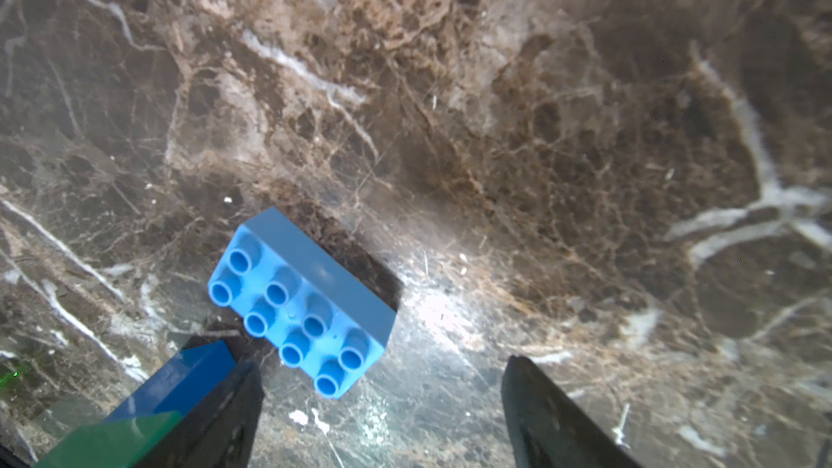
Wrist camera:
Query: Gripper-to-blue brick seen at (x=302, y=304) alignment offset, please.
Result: Left: 2.9 cm / up: 0.9 cm.
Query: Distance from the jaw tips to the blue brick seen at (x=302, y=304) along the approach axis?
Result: About 1.8 cm.
